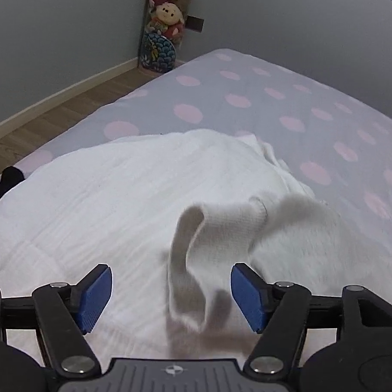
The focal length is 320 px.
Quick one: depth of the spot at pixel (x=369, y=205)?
57.5 centimeters.
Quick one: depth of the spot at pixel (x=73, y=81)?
161.5 centimeters.
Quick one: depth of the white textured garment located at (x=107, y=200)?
24.9 centimeters.
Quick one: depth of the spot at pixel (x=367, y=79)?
160.2 centimeters.
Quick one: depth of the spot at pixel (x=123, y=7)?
168.1 centimeters.
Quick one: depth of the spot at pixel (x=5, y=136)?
129.2 centimeters.
